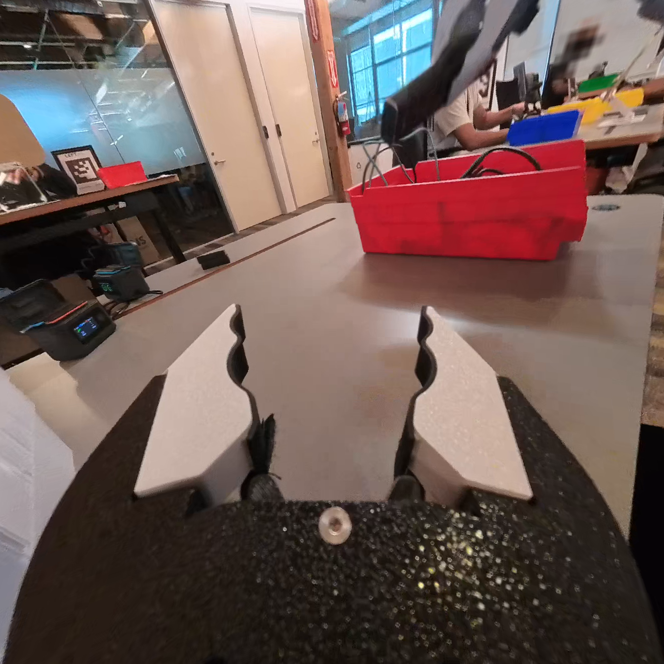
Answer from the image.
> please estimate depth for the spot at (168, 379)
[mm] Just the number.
86
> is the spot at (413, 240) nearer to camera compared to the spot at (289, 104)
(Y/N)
Y
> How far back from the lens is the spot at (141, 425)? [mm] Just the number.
72
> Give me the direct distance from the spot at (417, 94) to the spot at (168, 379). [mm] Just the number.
370
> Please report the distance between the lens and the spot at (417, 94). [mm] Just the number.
298
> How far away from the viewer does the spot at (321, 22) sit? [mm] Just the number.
2803
